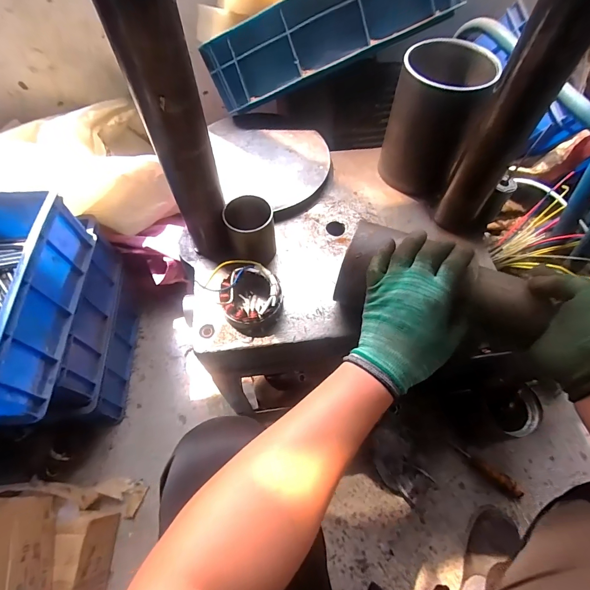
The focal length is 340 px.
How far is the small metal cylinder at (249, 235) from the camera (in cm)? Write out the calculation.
Opposite edges: (249, 195), (249, 260)
Physical size ~ 9.6 cm
Size in pixels = 260 - 195 = 65 px
Depth = focal length * physical size / size in pixels = 340 * 9.6 / 65 = 50.2 cm
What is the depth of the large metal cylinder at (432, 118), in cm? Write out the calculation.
Opposite edges: (468, 41), (390, 187)
Physical size ~ 26.6 cm
Size in pixels = sqrt((468 - 390)**2 + (187 - 41)**2) = 166 px
Depth = focal length * physical size / size in pixels = 340 * 26.6 / 166 = 54.5 cm
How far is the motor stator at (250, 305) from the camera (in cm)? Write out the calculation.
Opposite edges: (250, 264), (251, 337)
Physical size ~ 10.0 cm
Size in pixels = sqrt((251 - 250)**2 + (337 - 264)**2) = 73 px
Depth = focal length * physical size / size in pixels = 340 * 10.0 / 73 = 46.6 cm
